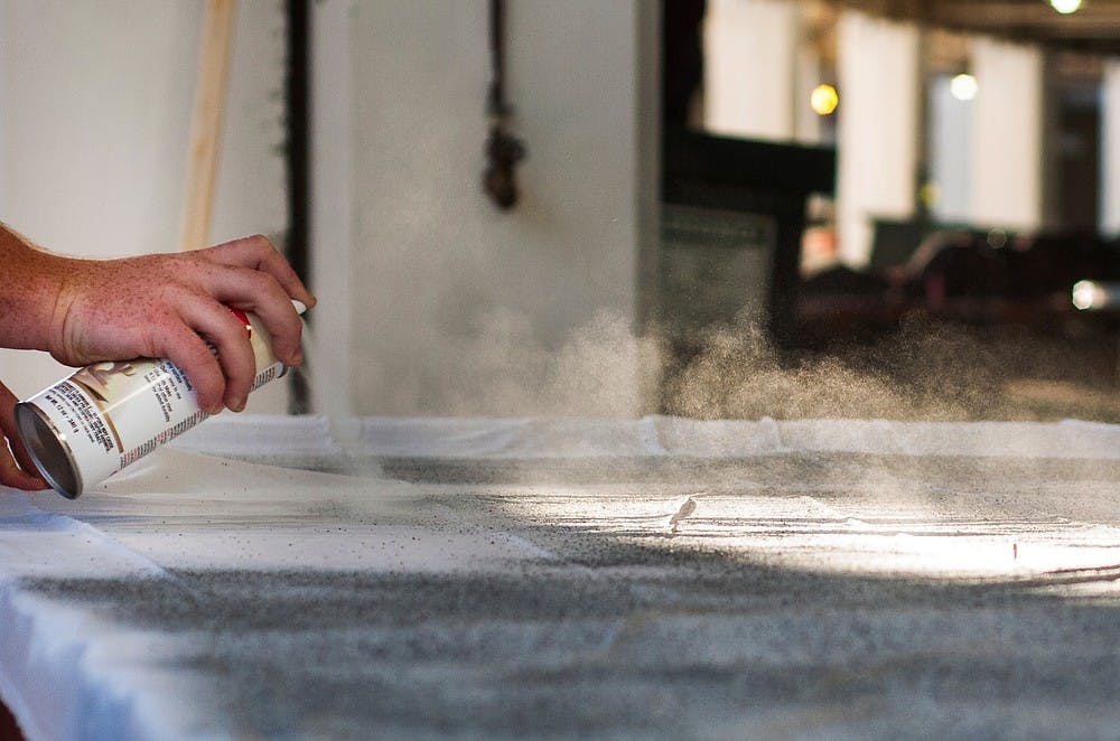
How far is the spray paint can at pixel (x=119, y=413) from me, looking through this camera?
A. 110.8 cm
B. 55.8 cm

A

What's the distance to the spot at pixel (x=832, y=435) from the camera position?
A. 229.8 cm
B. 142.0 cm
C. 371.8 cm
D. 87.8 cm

B

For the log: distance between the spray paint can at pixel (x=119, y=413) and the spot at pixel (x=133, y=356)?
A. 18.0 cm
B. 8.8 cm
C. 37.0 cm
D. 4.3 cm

D

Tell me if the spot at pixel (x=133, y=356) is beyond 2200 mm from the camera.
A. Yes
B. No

B

